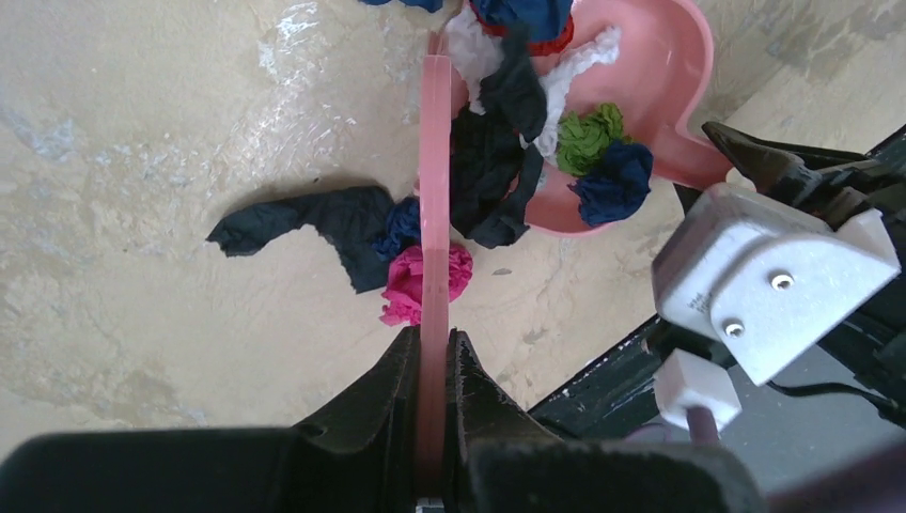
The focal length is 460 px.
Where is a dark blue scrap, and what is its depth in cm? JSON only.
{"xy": [611, 189], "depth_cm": 25.0}
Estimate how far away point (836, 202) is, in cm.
15.6
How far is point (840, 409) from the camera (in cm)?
48.7
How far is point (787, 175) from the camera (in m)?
0.17
